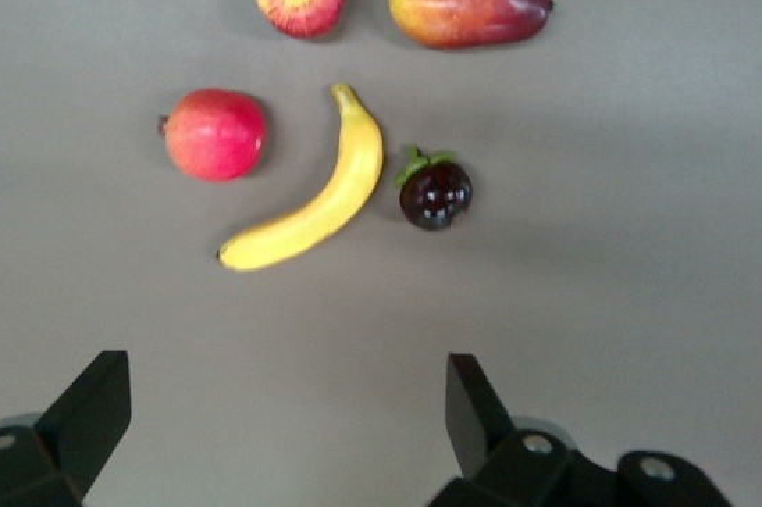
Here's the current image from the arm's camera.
Which gripper side, right or left, should face the plain pinkish-red round fruit at (213,131) for a sideways push, as the camera sees it?
1. right
2. left
Answer: 2
Is the plain pinkish-red round fruit at (213,131) most distant from the right or left edge of the photo?
1. right
2. left
Answer: 1
A gripper sweeps horizontally across the image from the left edge to the right edge. Which does it pass first, the dark purple fruit at (435,186) or the banana?
1. the dark purple fruit
2. the banana
Answer: 2
Turn the image upside down: which of the plain pinkish-red round fruit at (213,131) or the banana would now appear higher?
1. the banana
2. the plain pinkish-red round fruit
Answer: 1
If a laser dot intended for the dark purple fruit at (435,186) fell on the banana, would the dot be off to the left or right of where it should be?
1. right
2. left
Answer: 2
